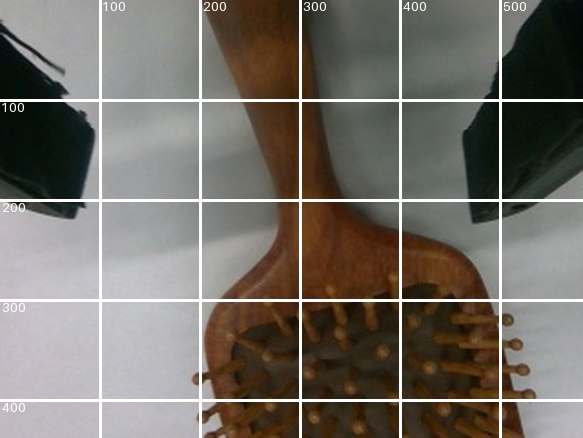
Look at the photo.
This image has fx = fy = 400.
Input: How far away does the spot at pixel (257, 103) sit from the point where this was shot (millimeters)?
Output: 108 millimetres
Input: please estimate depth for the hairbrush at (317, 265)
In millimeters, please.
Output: 106 millimetres
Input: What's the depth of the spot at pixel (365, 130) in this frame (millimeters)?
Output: 121 millimetres
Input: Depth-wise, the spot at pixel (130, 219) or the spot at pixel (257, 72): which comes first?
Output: the spot at pixel (257, 72)
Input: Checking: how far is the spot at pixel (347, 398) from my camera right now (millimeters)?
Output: 103 millimetres
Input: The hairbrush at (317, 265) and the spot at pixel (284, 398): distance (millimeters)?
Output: 36 millimetres
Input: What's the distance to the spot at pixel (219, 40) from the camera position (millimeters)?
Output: 110 millimetres
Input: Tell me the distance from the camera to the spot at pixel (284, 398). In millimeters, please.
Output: 104 millimetres
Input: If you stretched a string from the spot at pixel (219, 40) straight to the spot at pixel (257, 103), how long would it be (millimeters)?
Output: 21 millimetres
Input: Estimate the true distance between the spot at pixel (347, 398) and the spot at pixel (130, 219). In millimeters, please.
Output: 87 millimetres
